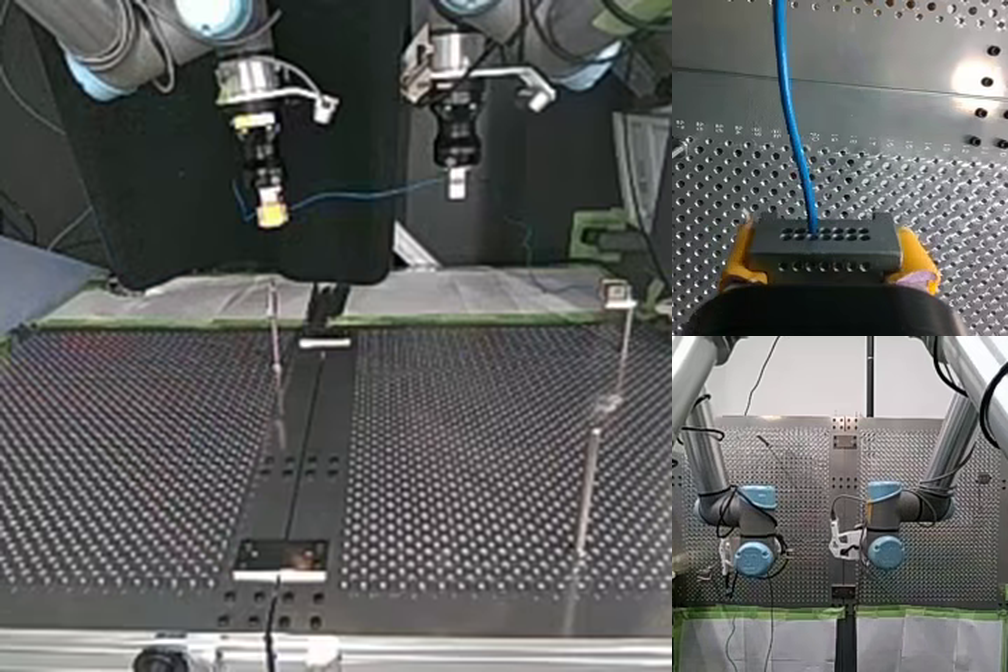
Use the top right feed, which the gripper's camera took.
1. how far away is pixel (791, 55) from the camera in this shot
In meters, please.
0.416 m from the camera.
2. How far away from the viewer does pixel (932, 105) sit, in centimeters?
About 43.9 cm from the camera.
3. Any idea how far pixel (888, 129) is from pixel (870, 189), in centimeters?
The distance is about 6.8 cm.
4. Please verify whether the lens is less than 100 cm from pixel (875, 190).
yes
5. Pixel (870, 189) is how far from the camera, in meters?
That's 0.461 m.
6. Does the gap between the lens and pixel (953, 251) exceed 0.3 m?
yes
